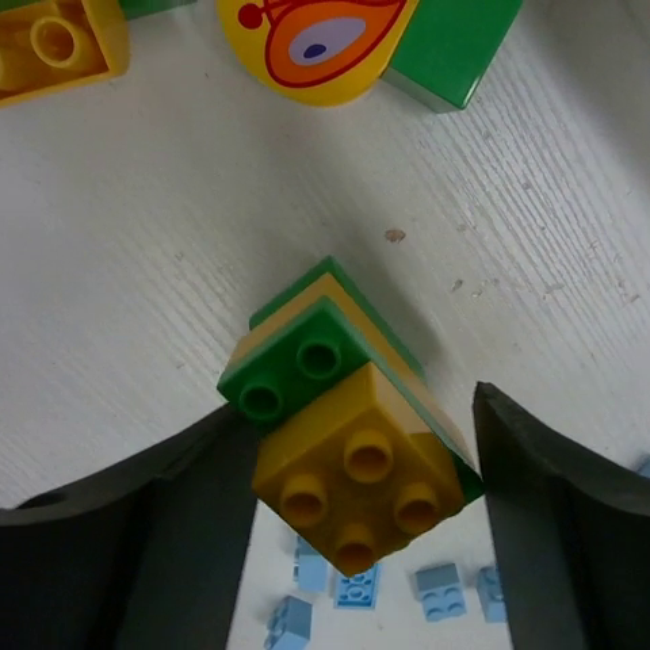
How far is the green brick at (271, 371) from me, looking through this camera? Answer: Maybe 0.115 metres.
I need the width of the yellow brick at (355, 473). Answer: Somewhere near 0.034 metres.
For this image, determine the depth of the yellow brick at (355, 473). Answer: 0.103 metres or so.
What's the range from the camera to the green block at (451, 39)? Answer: Depth: 0.110 metres.
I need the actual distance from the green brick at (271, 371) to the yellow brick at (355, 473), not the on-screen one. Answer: About 0.029 metres.
